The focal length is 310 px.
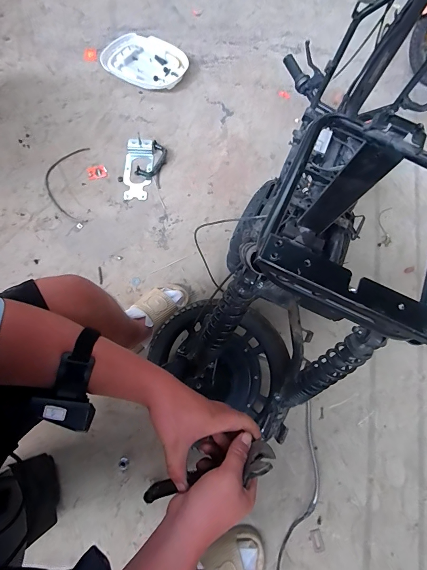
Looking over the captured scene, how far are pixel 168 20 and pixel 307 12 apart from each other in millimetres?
685

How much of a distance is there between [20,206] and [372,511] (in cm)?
138.4

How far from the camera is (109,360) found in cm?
39.1

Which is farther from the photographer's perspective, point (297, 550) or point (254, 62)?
point (254, 62)

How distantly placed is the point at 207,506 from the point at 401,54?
179.5 centimetres

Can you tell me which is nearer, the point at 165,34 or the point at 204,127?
the point at 204,127

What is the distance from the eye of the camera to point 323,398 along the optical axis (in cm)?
89.5

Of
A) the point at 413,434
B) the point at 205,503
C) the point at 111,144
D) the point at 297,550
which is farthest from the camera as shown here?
the point at 111,144

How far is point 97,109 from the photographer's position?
126.8 cm

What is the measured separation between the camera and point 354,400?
895 mm

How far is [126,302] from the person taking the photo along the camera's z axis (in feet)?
3.22

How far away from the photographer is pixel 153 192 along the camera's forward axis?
114.0cm

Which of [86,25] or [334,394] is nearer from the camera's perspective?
[334,394]

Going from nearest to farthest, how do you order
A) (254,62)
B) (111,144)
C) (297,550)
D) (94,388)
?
(94,388) → (297,550) → (111,144) → (254,62)

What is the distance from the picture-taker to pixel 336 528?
30.52 inches

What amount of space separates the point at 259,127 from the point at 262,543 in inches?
53.19

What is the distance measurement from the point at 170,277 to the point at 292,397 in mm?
561

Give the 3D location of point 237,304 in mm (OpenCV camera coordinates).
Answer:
(37, 29, 470)

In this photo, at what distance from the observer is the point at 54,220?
1.08m

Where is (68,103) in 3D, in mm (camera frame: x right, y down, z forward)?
(-584, -733, 1271)

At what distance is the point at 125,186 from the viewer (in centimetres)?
113.5

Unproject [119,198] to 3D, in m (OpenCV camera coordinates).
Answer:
(-0.333, -0.306, 1.115)

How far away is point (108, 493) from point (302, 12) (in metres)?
2.13
